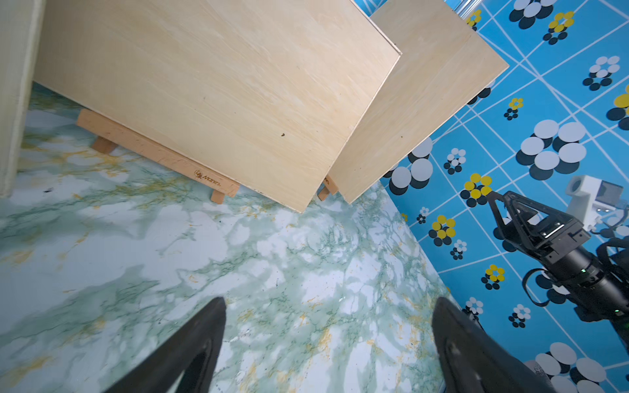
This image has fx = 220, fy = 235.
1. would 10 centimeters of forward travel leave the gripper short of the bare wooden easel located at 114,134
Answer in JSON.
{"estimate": true}
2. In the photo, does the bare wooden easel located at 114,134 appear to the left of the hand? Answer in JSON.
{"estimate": true}
